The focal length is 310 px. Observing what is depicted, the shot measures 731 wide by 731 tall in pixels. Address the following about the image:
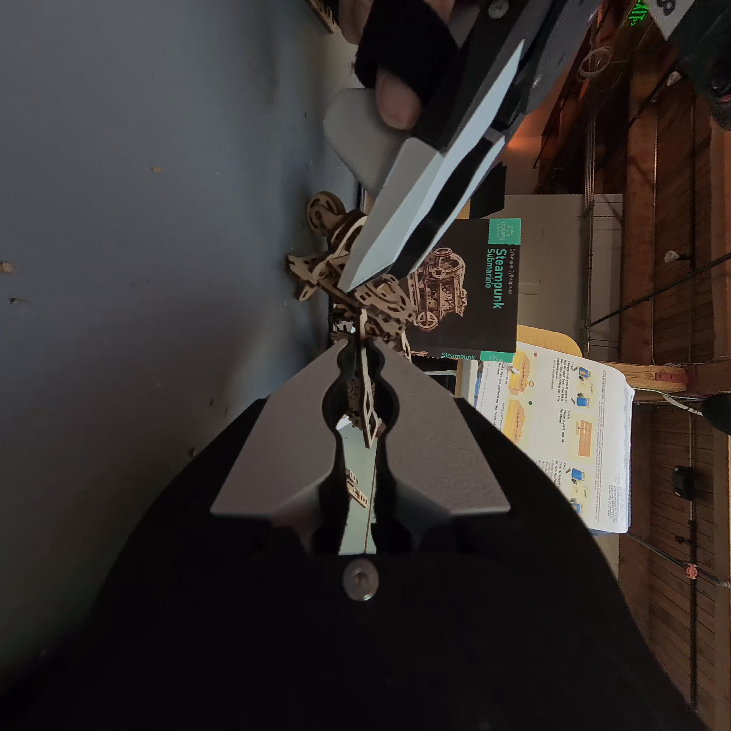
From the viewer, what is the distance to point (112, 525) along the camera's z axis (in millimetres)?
74

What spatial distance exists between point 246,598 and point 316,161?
19.0 cm

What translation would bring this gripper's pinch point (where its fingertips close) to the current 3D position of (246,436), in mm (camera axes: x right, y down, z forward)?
(-30, 32, -71)

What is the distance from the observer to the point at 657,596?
10.637 ft

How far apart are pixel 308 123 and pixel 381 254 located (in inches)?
3.33

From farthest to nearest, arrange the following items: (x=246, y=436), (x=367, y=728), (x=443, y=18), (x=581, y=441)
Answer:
1. (x=581, y=441)
2. (x=443, y=18)
3. (x=246, y=436)
4. (x=367, y=728)

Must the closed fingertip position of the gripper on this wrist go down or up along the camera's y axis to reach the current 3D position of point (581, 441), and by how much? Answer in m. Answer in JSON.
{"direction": "down", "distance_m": 0.143}

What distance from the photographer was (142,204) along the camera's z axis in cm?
7.4

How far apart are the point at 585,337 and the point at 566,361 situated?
4.562m

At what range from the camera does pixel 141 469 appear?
80 millimetres

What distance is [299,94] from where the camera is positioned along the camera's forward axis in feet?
0.466

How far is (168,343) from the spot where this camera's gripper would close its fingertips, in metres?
0.087

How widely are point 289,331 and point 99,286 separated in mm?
92

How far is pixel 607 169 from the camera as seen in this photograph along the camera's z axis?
479.2 centimetres

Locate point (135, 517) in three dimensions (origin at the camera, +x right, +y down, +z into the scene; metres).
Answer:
(-0.060, 0.039, 0.080)

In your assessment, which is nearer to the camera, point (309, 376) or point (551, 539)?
point (551, 539)

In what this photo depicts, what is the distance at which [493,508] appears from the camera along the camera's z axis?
6.5cm

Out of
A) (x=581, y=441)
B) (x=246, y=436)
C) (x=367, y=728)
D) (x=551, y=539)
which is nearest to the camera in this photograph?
(x=367, y=728)

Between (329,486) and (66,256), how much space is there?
71 mm

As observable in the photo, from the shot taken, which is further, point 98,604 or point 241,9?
point 241,9

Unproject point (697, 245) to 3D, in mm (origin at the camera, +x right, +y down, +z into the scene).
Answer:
(3482, -1255, 3215)

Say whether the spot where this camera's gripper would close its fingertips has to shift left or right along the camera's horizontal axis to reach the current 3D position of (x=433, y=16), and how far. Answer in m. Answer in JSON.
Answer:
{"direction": "right", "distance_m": 0.024}

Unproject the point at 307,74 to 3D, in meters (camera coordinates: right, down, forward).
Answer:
(-0.028, -0.140, 0.148)

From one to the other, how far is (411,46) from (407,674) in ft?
0.527

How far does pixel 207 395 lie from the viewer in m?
0.102

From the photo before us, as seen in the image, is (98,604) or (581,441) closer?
(98,604)

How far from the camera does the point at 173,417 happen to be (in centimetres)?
8.9
